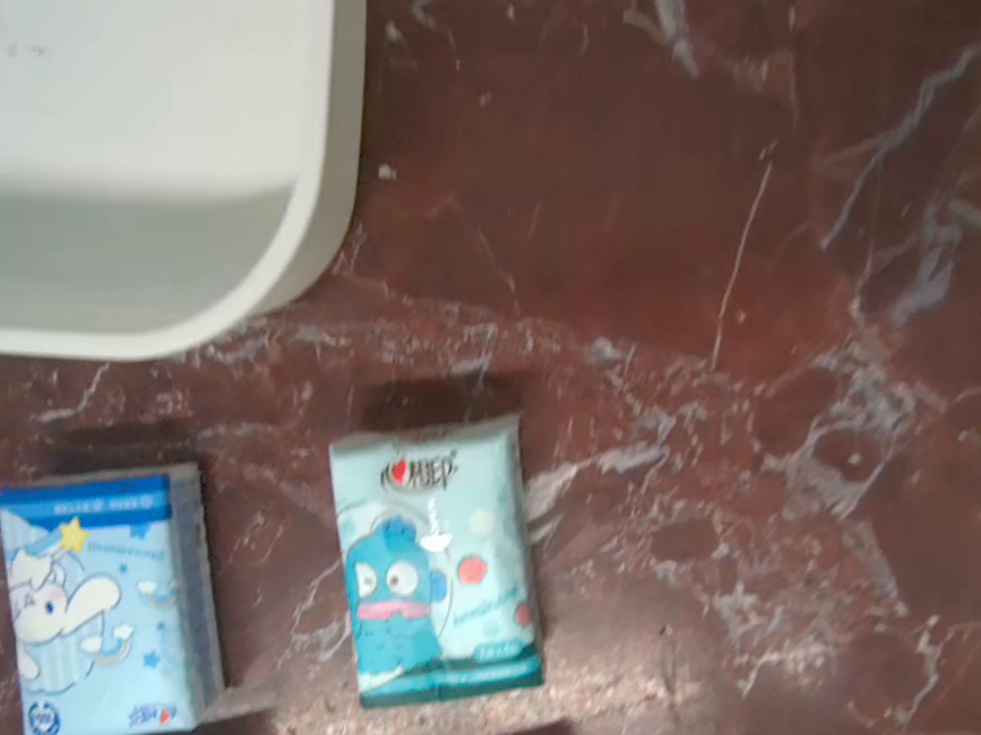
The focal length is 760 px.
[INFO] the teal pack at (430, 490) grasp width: 53 mm
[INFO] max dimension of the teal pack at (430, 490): 74 mm
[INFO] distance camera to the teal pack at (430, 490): 215 mm
